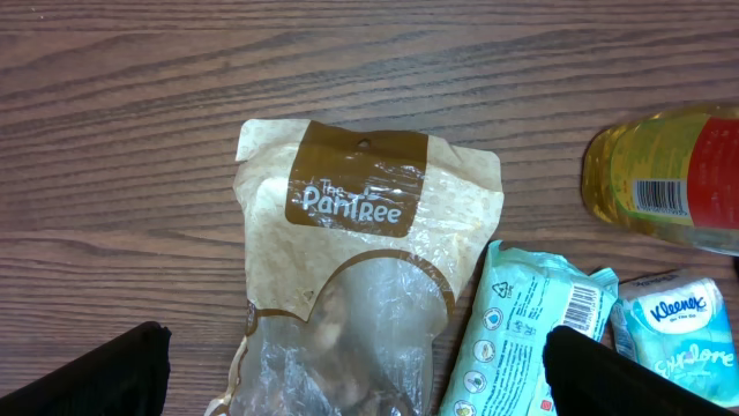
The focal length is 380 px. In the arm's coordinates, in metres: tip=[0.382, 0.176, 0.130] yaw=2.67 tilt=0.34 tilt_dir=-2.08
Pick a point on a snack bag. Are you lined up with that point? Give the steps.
Snack bag: pixel (373, 206)
Where the gripper would land: (364, 251)
Gap right in the picture ~ 0.005 m
Gap up in the picture ~ 0.026 m
Picture right, in the arm's axes = (cos(yaw), sin(yaw)) = (cos(2.67), sin(2.67)) = (-0.891, 0.454)
Picture up, in the arm's axes = (-sin(yaw), cos(yaw)) = (-0.454, -0.891)
Move = gap right * picture right + gap up * picture up = 0.005 * (-0.891, 0.454) + 0.026 * (-0.454, -0.891) = (-0.016, -0.021) m
Target = tip + move = (0.382, 0.176) + (-0.016, -0.021) = (0.366, 0.155) m
Distance to move = sqrt((-0.016)**2 + (-0.021)**2) = 0.026 m
Lined up (within 0.02 m)? 0.026 >= 0.02, so no
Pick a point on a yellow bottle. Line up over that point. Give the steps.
Yellow bottle: pixel (661, 171)
Where the gripper would land: (364, 251)
Gap right in the picture ~ 0.131 m
Gap up in the picture ~ 0.044 m
Picture right, in the arm's axes = (cos(yaw), sin(yaw)) = (cos(2.67), sin(2.67)) = (-0.891, 0.454)
Picture up, in the arm's axes = (-sin(yaw), cos(yaw)) = (-0.454, -0.891)
Move = gap right * picture right + gap up * picture up = 0.131 * (-0.891, 0.454) + 0.044 * (-0.454, -0.891) = (-0.137, 0.020) m
Target = tip + move = (0.382, 0.176) + (-0.137, 0.020) = (0.245, 0.196) m
Distance to move = sqrt((-0.137)**2 + 0.020**2) = 0.138 m
Lined up before moving (within 0.02 m)? 0.138 >= 0.02, so no
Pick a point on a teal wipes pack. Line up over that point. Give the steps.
Teal wipes pack: pixel (537, 295)
Where the gripper would land: (364, 251)
Gap right in the picture ~ 0.098 m
Gap up in the picture ~ -0.025 m
Picture right, in the arm's axes = (cos(yaw), sin(yaw)) = (cos(2.67), sin(2.67)) = (-0.891, 0.454)
Picture up, in the arm's axes = (-sin(yaw), cos(yaw)) = (-0.454, -0.891)
Move = gap right * picture right + gap up * picture up = 0.098 * (-0.891, 0.454) + (-0.025) * (-0.454, -0.891) = (-0.076, 0.067) m
Target = tip + move = (0.382, 0.176) + (-0.076, 0.067) = (0.306, 0.243) m
Distance to move = sqrt((-0.076)**2 + 0.067**2) = 0.101 m
Lined up before moving (within 0.02 m)? 0.101 >= 0.02, so no
